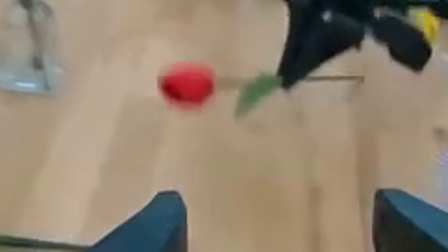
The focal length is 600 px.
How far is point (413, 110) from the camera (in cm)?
68.7
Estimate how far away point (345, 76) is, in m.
0.716
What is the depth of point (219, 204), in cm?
53.7
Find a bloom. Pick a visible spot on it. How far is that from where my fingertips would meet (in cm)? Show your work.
Where the fingertips would meet: at (277, 223), depth ~ 11.0 cm
Bloom: at (189, 78), depth ~ 65.8 cm
Ahead = object depth - fingertip depth = 65.8 - 11.0 = 54.8 cm
Right of the fingertips ~ -4.5 cm
Down from the fingertips ~ -6.3 cm
Total distance = sqrt(ahead**2 + right**2 + down**2) = sqrt(54.8**2 + (-4.5)**2 + (-6.3)**2) = 55.3 cm
